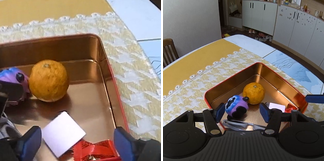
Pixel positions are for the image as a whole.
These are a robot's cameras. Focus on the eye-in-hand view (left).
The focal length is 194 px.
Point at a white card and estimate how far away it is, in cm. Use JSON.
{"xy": [63, 133], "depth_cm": 21.4}
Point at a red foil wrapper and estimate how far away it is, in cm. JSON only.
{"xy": [94, 148], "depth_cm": 19.4}
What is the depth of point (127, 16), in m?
0.423
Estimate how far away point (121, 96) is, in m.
0.276
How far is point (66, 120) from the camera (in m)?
0.223
